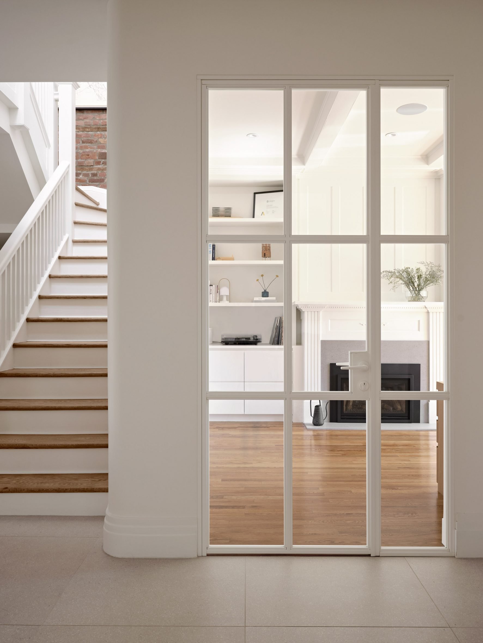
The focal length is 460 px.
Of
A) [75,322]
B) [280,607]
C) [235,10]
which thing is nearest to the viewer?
[280,607]

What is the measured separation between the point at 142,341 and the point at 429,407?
1.42 m

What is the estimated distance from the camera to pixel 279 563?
2.10 m

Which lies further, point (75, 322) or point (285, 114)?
point (75, 322)

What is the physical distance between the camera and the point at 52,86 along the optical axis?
15.0 ft

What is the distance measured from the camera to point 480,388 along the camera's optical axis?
2176mm

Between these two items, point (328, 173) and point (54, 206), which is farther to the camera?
point (54, 206)

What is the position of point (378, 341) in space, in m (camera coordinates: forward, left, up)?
(2.20, -0.66, -0.10)

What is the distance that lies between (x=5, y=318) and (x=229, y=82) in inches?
98.8

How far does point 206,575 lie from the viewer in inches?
78.4

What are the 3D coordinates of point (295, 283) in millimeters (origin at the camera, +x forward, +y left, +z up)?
(2195, -258, 184)

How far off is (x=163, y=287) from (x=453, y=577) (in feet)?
5.99

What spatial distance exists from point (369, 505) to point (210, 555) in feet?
2.62

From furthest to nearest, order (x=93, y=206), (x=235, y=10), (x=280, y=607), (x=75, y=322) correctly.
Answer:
1. (x=93, y=206)
2. (x=75, y=322)
3. (x=235, y=10)
4. (x=280, y=607)

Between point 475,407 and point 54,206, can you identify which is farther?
point 54,206

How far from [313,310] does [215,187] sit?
76 cm

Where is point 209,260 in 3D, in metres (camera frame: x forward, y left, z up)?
(2.20, 0.15, 0.29)

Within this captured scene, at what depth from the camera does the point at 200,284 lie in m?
2.18

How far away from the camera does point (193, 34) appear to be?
7.00ft

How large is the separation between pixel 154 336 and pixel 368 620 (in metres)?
1.45

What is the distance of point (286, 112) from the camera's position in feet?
7.20

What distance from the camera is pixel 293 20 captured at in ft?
7.01

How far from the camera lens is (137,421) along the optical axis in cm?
218
